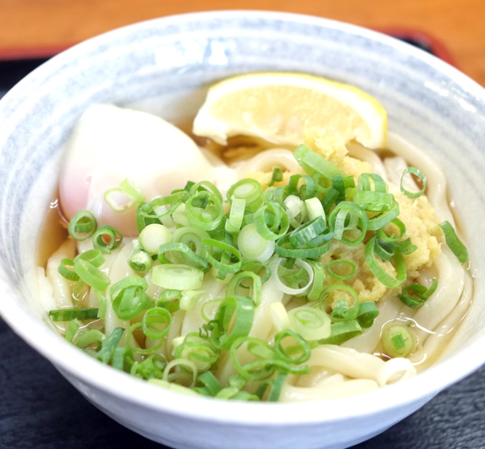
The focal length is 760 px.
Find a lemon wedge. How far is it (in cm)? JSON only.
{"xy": [289, 109], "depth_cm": 25.4}
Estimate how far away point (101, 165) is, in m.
0.232
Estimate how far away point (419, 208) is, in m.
0.222
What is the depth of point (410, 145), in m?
0.253
